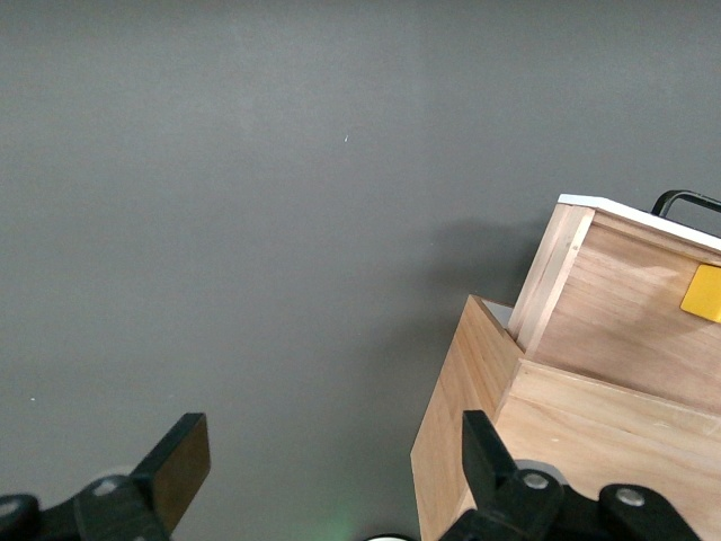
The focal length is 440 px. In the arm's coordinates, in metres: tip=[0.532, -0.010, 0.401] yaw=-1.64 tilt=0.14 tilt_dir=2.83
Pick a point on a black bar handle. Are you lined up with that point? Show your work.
Black bar handle: pixel (665, 202)
Spot straight below the gripper: (366, 253)
Gap right in the image ≈ 0.274 m
Gap up in the image ≈ 0.070 m
Image right, in the arm's axes = (cos(yaw), sin(yaw)) = (cos(-1.64), sin(-1.64)) = (-0.069, -0.998)
Image up, in the arm's axes = (-sin(yaw), cos(yaw)) = (0.998, -0.069)
Move = gap right · image right + gap up · image up = 0.274 · (-0.069, -0.998) + 0.070 · (0.998, -0.069) = (0.051, -0.278) m
Goal = tip + move = (0.532, -0.010) + (0.051, -0.278) = (0.583, -0.288) m
Length of the move = √(0.051² + (-0.278)²) = 0.283 m
Lined up (within 0.02 m)? 0.283 ≥ 0.02, so no
